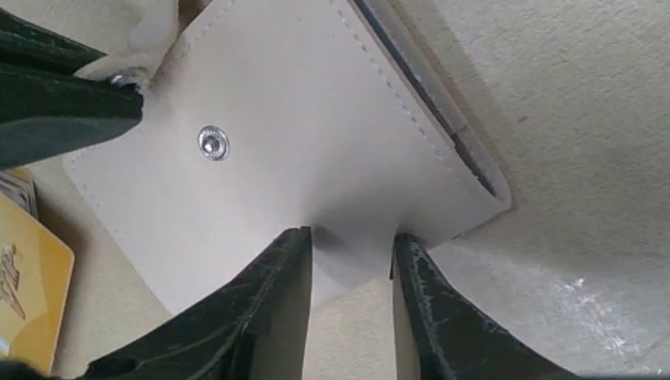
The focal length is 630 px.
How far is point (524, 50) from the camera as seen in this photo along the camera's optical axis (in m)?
0.129

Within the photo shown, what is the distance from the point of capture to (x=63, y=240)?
239 mm

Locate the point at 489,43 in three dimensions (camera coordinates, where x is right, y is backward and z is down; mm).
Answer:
(34, -132, -32)

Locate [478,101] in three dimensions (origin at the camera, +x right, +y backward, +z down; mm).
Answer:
(32, -139, -20)

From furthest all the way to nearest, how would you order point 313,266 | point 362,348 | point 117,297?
point 117,297 > point 362,348 > point 313,266

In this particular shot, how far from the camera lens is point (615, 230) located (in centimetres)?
13.4

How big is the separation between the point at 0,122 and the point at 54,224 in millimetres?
128

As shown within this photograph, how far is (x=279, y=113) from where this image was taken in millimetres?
144

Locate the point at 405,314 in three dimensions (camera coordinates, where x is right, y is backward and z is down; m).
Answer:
(0.012, -0.106, 0.021)

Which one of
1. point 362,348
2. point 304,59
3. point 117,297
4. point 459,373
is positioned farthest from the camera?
point 117,297

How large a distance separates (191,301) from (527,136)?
10.3 centimetres

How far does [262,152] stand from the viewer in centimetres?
15.0

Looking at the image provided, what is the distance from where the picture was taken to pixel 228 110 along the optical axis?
150 mm

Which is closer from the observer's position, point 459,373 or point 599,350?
point 459,373

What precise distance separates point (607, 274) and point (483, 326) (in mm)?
63

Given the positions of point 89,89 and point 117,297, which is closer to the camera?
point 89,89

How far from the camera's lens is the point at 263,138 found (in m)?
0.148

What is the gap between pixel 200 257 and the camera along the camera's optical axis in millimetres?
174

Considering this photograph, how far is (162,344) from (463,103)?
3.38 inches

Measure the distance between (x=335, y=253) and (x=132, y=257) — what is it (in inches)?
2.52

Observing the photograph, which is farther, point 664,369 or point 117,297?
point 117,297

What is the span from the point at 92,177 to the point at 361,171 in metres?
0.082

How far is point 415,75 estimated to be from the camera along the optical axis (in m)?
0.144
